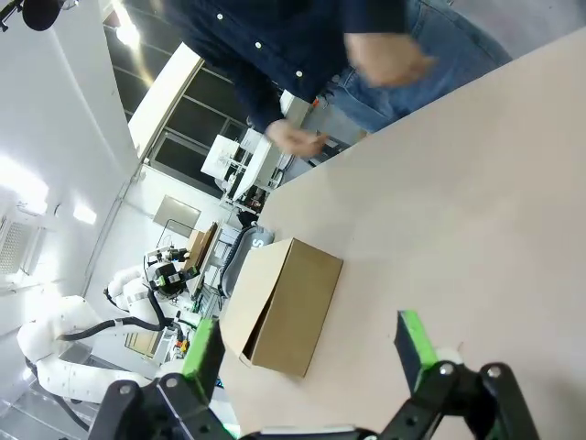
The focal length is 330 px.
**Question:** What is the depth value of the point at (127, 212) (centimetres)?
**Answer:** 544.9 centimetres

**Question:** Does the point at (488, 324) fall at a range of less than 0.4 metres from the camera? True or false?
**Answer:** True

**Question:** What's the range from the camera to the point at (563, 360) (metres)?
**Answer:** 0.147 metres

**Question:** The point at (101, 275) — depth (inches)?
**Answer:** 203.1 inches

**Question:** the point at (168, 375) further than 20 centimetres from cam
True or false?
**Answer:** False

